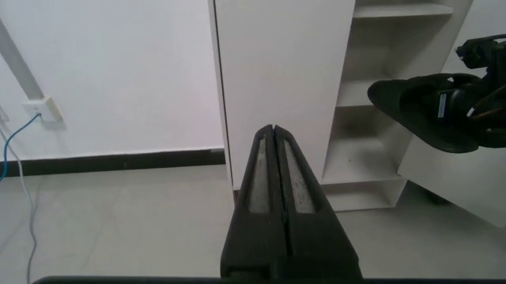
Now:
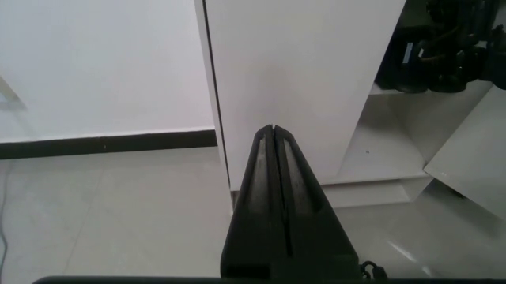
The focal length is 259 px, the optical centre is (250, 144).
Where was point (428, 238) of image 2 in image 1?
[409, 236]
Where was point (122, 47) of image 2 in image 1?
[151, 79]
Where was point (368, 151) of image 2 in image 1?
[348, 160]
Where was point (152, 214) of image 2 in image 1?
[164, 219]
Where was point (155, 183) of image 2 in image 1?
[167, 194]
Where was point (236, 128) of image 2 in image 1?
[240, 129]
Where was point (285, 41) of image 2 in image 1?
[274, 61]
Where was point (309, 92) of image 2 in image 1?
[293, 99]
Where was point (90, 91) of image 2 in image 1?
[120, 114]
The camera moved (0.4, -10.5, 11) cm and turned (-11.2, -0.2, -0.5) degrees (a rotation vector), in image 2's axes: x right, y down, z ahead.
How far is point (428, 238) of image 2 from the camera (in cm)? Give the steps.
Same point in image 1: (409, 236)
Lens distortion: small
Corrected for the turn = (409, 236) rotated by (11.2, 0.2, 0.5) degrees = (402, 183)
Disparity in y = 183 − 238 = -55 px
Pixels from centre = 183 − 144 = 39 px
Depth = (focal length × move down − pixels from centre × move ahead) / disparity = (259 × (-10.5) − 39 × 11) / (-55) = (-2719.5 − 429) / (-55) = -3148.5 / (-55) = 57.2 cm
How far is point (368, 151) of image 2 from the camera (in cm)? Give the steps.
Same point in image 1: (348, 160)
Lens distortion: small
Corrected for the turn = (348, 160) rotated by (11.2, 0.2, 0.5) degrees = (350, 110)
Disparity in y = 110 − 151 = -41 px
Pixels from centre = 110 − 144 = -34 px
Depth = (focal length × move down − pixels from centre × move ahead) / disparity = (259 × (-10.5) − (-34) × 11) / (-41) = (-2719.5 − (-374)) / (-41) = -2345.5 / (-41) = 57.2 cm
